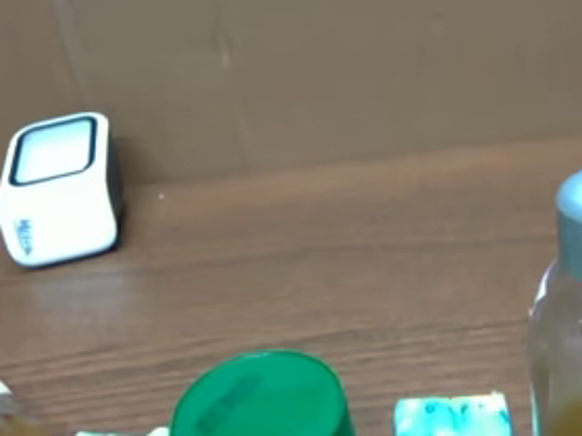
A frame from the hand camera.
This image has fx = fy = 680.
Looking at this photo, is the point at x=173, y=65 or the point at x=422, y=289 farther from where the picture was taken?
point at x=173, y=65
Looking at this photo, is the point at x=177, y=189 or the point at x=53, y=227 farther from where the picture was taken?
point at x=177, y=189
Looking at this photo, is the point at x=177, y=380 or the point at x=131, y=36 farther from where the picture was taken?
point at x=131, y=36
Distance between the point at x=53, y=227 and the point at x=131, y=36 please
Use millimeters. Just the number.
189
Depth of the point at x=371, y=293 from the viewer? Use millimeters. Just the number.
438
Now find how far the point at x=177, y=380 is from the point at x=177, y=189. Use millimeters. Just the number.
282
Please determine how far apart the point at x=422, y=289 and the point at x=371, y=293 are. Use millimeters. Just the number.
33
